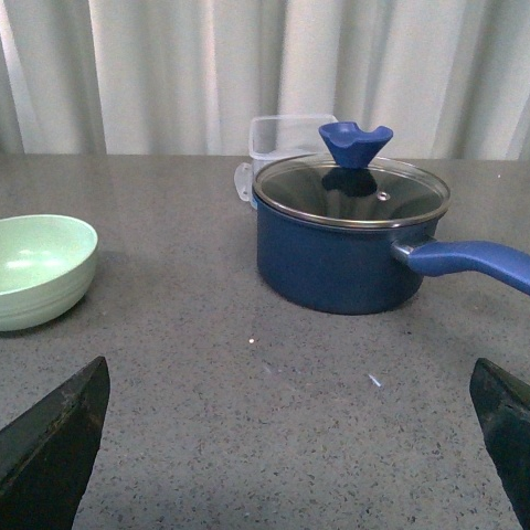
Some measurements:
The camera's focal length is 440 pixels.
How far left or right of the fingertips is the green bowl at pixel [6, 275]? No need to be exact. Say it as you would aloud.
twenty-three centimetres to the left
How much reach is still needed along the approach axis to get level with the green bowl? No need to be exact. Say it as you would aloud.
twenty-seven centimetres
